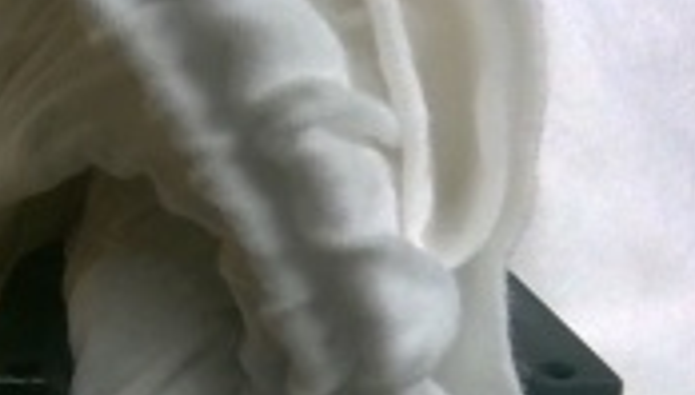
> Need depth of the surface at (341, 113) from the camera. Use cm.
6.7 centimetres
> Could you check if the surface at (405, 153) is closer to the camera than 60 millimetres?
no
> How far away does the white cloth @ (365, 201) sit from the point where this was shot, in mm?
66 millimetres
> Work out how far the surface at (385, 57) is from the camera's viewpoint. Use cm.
7.3 centimetres
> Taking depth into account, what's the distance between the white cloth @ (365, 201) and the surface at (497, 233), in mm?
16 millimetres
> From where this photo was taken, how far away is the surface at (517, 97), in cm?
7.8 centimetres
